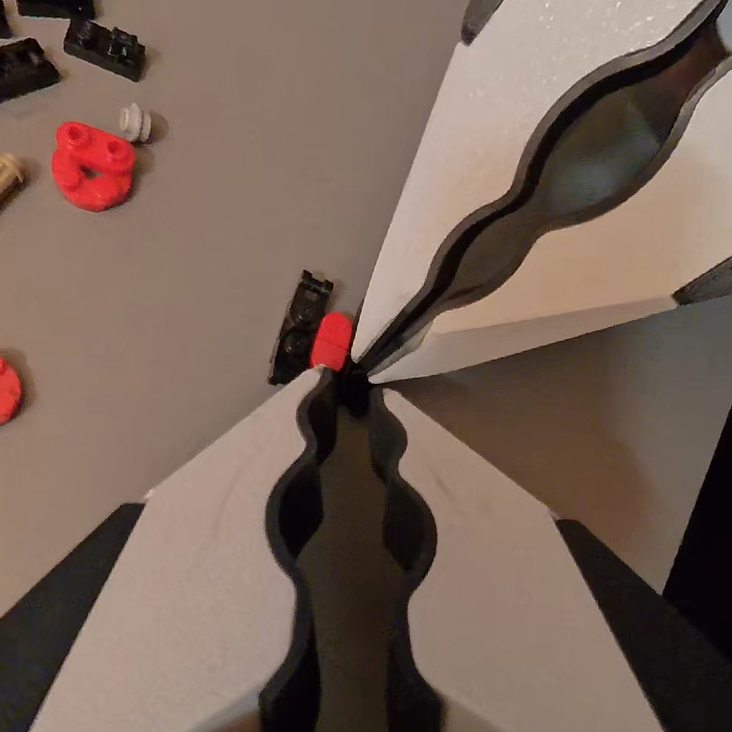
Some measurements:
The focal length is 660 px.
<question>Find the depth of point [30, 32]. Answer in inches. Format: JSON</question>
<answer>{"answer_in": 6.2}</answer>
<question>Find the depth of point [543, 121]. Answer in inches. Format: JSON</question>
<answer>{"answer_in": 4.6}</answer>
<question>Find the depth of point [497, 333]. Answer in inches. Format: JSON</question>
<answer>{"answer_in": 5.1}</answer>
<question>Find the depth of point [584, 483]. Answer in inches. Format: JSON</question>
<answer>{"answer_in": 7.1}</answer>
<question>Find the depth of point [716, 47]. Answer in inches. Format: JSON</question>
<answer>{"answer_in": 6.4}</answer>
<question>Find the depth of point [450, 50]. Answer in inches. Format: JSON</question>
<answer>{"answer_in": 8.0}</answer>
